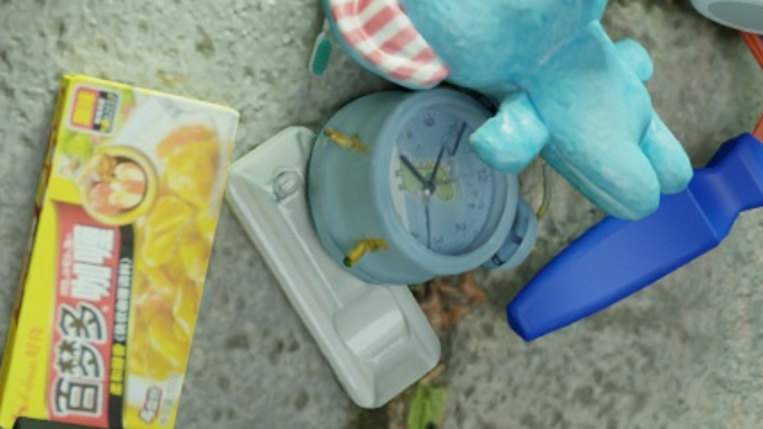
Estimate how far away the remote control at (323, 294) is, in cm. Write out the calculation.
Edge pixels: (255, 147), (407, 389)
Real size across the view ≈ 13.0 cm
Size in pixels = √((407 - 255)² + (389 - 147)²) = 286 px
Focal length ≈ 1630 px
Depth = focal length × real size / size in pixels = 1630 × 13.0 / 286 = 74.1 cm
